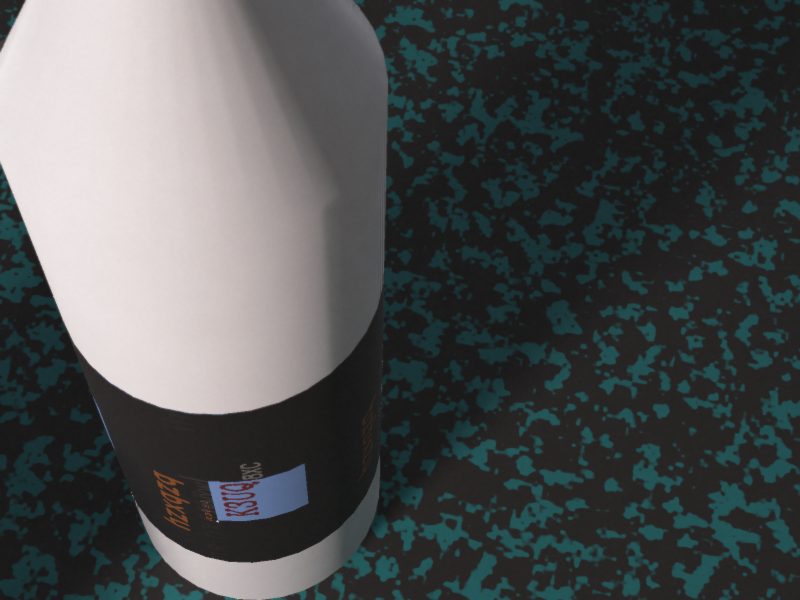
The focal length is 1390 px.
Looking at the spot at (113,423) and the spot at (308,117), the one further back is the spot at (113,423).
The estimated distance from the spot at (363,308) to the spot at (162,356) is 0.05 meters.
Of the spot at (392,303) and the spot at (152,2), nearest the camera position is the spot at (152,2).
